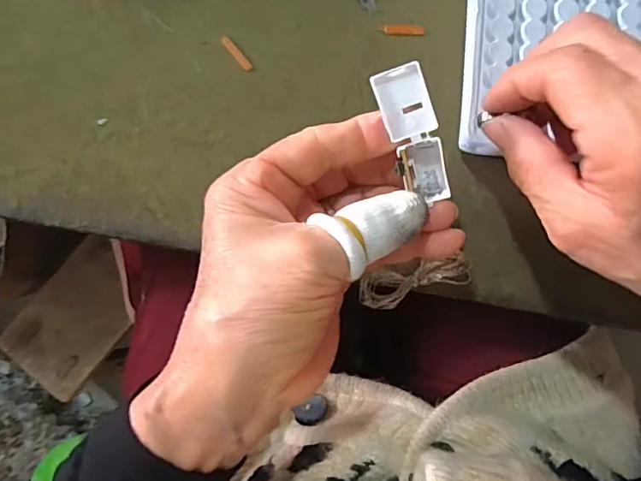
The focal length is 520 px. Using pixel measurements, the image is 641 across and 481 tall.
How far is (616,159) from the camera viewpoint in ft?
0.557

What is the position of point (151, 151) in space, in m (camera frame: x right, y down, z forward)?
(-0.087, -0.046, 0.266)

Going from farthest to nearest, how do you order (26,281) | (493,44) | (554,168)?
(26,281) → (493,44) → (554,168)

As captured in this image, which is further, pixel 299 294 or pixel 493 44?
pixel 493 44

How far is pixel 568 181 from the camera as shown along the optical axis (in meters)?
0.198

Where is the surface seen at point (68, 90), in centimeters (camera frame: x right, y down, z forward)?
(-12.7, -7.6, 26.0)

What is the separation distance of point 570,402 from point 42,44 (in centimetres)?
38.0

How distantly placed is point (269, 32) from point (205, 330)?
6.64 inches

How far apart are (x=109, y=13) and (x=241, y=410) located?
0.692 feet

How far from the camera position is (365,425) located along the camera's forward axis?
286 millimetres

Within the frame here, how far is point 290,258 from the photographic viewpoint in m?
0.178

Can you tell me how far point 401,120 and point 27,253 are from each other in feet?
2.033

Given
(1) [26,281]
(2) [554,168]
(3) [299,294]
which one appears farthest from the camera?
(1) [26,281]

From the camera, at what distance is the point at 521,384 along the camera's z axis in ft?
1.087

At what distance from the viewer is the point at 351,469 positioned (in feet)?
0.891

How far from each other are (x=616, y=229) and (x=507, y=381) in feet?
0.552

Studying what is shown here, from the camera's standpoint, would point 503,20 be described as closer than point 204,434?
No

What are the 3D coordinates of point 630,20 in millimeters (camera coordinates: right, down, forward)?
(154, -109, 256)

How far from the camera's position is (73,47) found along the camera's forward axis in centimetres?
26.2

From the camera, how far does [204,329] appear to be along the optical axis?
0.182m

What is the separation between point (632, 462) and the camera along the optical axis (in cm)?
35.5

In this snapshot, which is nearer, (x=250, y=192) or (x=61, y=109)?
(x=250, y=192)

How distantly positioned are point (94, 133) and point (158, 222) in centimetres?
5.5
